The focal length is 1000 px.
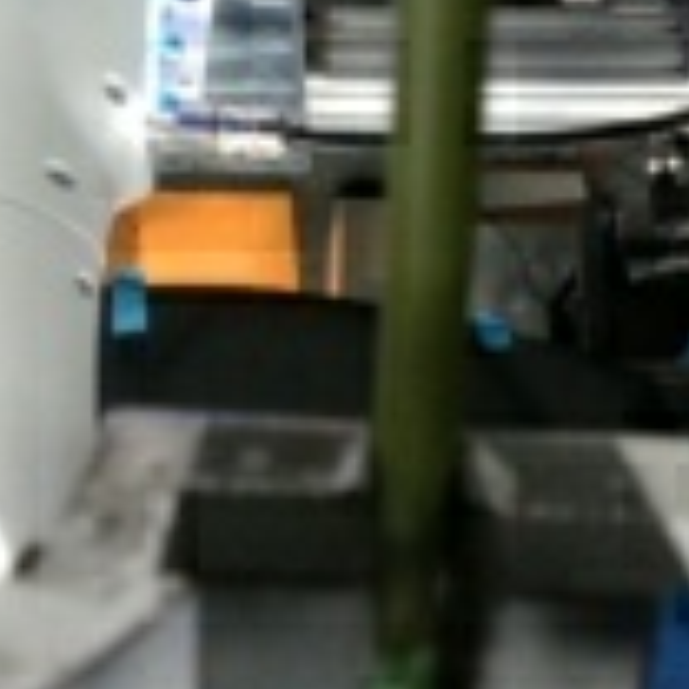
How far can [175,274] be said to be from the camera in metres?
2.286

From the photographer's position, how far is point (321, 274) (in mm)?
2321

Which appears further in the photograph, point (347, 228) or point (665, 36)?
point (347, 228)

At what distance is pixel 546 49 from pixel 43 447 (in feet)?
1.225

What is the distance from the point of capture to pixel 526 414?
3.705 feet

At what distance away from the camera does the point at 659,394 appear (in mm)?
1135

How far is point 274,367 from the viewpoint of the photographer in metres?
1.120

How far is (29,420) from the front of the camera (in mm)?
334

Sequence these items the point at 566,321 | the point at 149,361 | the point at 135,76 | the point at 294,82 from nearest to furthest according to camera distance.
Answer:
1. the point at 135,76
2. the point at 294,82
3. the point at 149,361
4. the point at 566,321

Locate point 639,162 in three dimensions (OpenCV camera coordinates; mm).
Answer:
(579, -358, 1979)

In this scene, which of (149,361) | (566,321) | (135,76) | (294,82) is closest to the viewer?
(135,76)

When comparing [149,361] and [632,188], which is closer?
[149,361]

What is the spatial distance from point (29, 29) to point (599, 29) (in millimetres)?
334

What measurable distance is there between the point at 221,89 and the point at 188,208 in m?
1.788

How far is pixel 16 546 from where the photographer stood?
0.317 m

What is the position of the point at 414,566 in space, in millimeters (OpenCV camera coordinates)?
(5, 16, 72)

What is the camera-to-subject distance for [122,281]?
3.720 ft

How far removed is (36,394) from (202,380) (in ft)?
2.532

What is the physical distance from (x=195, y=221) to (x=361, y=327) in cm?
118.9

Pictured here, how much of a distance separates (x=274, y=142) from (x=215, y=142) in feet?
0.092

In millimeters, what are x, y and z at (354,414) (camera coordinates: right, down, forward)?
(11, 78, 1113)

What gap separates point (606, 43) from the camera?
0.572 m

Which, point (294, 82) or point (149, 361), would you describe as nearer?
point (294, 82)
